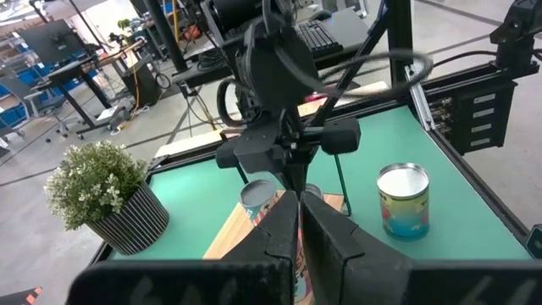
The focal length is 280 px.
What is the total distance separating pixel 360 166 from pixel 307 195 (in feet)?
1.59

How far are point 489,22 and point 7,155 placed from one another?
281.86 inches

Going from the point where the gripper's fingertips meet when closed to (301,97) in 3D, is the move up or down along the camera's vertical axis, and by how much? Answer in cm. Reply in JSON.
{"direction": "up", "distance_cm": 7.0}

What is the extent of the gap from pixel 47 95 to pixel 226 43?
18.948 feet

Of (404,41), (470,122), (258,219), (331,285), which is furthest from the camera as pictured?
(470,122)

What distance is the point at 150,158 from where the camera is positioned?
289.5 centimetres

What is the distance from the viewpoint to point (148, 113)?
4.05m

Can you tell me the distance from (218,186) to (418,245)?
438mm

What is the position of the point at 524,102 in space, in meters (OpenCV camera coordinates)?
(1.634, -0.340, 1.767)

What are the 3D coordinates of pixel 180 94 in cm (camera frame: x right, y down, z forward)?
(-144.1, -94.4, 425.3)

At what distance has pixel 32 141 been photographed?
4.81 m

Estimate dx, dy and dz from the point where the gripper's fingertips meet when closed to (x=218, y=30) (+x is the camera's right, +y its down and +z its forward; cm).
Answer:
(-6.7, -14.5, 16.8)

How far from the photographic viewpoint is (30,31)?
328.7cm

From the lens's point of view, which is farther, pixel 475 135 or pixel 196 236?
pixel 475 135

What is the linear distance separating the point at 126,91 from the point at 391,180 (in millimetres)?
4895

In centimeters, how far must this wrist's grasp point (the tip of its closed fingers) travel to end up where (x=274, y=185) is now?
33.6

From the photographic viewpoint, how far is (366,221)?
451mm

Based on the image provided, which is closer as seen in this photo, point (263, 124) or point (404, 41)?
point (263, 124)

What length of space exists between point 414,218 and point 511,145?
165.5cm

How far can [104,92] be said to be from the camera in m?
4.24

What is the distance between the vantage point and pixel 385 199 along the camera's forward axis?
1.229ft

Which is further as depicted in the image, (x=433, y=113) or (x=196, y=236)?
(x=433, y=113)

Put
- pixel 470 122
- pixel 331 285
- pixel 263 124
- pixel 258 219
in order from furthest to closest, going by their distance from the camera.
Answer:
pixel 470 122 → pixel 258 219 → pixel 263 124 → pixel 331 285

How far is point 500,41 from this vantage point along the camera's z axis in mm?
592

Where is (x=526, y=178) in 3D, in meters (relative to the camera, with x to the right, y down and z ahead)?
(1.268, 0.116, 1.361)

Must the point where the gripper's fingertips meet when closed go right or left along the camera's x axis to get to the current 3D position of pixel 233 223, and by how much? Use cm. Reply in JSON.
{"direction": "left", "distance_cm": 8.2}

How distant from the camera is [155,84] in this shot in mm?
4402
